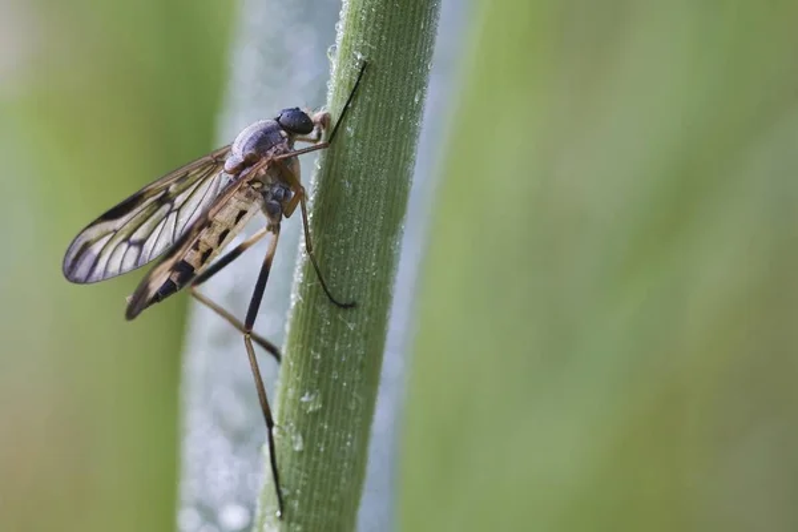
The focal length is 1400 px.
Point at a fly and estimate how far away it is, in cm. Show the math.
Pixel: (210, 226)
Endpoints: (127, 310), (362, 75)
Apparent size = sqrt((362 - 127)^2 + (310 - 75)^2) = 332 px
True size: about 1.6 cm
Depth = focal length * true size / apparent size = 1400 * 1.6 / 332 = 6.7 cm
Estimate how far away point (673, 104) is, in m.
0.071
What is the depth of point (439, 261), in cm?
7.3
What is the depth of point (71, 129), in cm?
7.8
